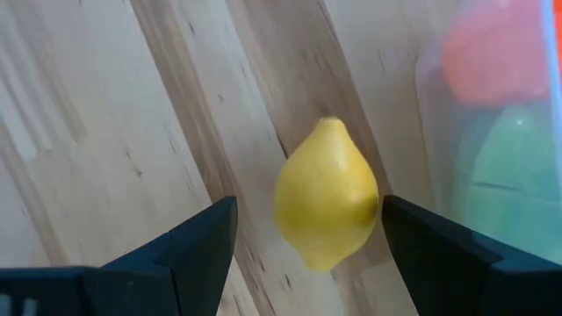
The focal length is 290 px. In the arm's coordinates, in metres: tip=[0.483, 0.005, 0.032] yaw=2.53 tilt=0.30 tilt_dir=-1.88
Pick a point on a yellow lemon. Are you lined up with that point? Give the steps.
Yellow lemon: pixel (327, 193)
Going straight down, the gripper lands at: (311, 207)
Offset right in the image ≈ 0.005 m
Offset up in the image ≈ 0.006 m
Image right, in the arm's axes = (cos(yaw), sin(yaw)) = (cos(2.53), sin(2.53)) = (-0.819, 0.574)
Image up, in the arm's axes = (-sin(yaw), cos(yaw)) = (-0.574, -0.819)
Move = offset right · image right + offset up · image up = 0.005 · (-0.819, 0.574) + 0.006 · (-0.574, -0.819) = (-0.008, -0.002) m
Goal = tip + move = (0.483, 0.005) + (-0.008, -0.002) = (0.475, 0.003) m
Distance to move = √((-0.008)² + (-0.002)²) = 0.008 m
Lined up (within 0.02 m)? 0.008 < 0.02, so yes
